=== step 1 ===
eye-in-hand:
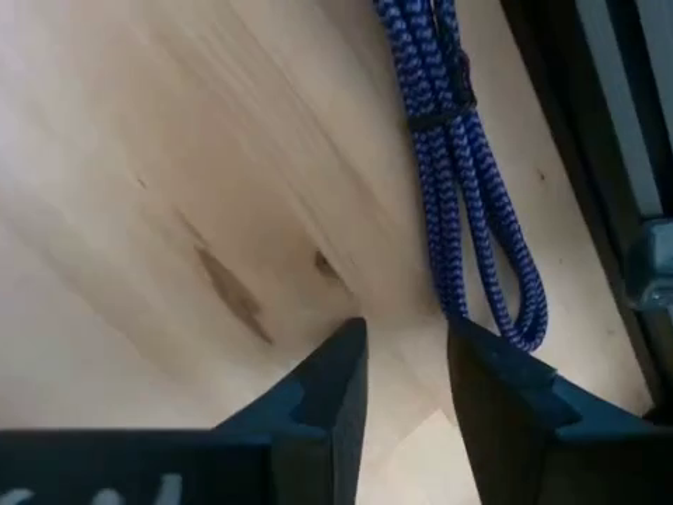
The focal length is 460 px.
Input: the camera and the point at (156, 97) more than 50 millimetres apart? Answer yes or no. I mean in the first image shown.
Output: Yes
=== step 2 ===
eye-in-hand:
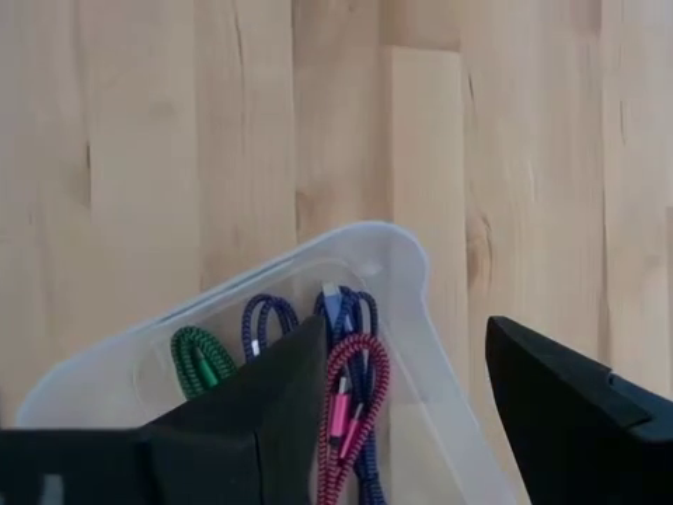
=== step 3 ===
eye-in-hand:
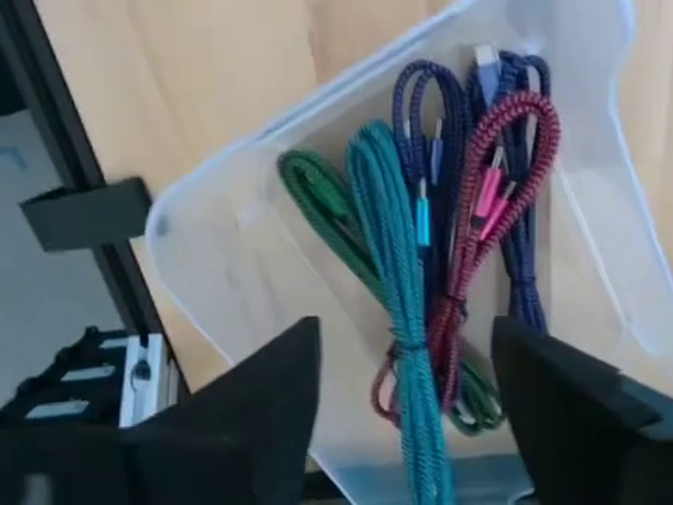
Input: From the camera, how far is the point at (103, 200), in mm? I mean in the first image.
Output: 88
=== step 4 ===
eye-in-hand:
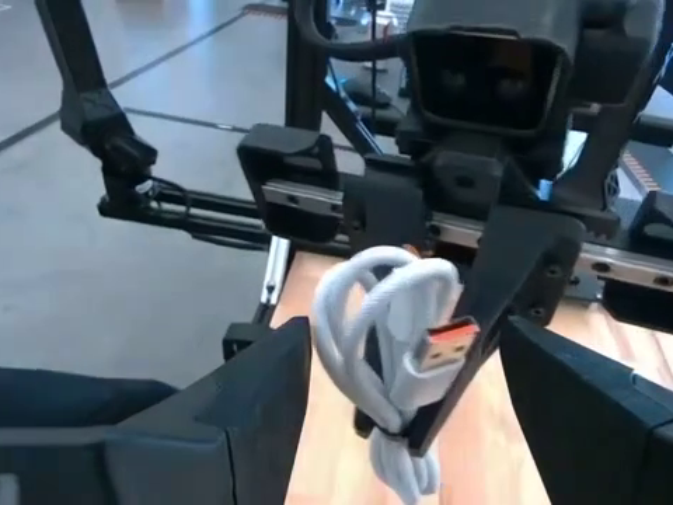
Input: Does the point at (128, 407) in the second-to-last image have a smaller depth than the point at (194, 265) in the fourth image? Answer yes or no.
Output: Yes
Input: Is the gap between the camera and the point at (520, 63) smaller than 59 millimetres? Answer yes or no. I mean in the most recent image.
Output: No
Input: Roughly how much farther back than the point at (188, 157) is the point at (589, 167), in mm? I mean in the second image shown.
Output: 40
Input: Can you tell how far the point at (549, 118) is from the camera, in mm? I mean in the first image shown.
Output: 107
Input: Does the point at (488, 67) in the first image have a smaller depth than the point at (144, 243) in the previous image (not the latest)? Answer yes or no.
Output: Yes
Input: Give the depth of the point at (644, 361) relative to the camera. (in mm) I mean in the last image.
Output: 542
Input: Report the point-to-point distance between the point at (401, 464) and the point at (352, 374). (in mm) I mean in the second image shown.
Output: 65
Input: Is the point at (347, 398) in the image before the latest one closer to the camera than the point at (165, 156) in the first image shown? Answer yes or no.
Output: No
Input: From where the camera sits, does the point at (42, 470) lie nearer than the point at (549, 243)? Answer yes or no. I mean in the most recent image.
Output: Yes
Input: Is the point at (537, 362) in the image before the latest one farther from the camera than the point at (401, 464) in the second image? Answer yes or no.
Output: No
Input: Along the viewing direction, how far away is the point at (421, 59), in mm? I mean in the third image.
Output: 174
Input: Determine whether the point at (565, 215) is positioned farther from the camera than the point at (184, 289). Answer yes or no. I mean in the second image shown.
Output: Yes
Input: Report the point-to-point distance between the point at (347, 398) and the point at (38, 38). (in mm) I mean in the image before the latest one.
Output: 213
